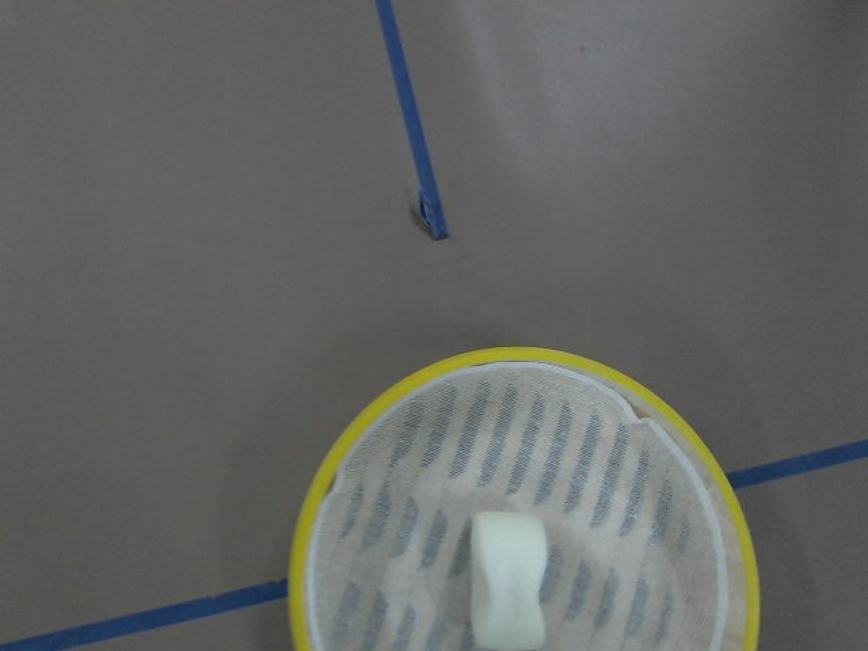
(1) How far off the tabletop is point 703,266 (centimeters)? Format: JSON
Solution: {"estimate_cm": 0.0}
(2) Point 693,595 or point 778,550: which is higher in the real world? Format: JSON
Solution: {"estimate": "point 693,595"}
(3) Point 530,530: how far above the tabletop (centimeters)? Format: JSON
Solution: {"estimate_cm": 3.3}
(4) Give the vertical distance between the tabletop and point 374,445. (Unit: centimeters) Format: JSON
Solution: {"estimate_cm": 2.7}
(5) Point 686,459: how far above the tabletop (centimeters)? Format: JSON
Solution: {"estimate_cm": 4.0}
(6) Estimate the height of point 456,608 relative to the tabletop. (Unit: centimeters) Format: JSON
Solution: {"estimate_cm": 2.2}
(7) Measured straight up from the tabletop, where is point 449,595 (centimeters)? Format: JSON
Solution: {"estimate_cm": 2.2}
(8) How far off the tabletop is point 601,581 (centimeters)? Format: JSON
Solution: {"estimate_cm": 2.2}
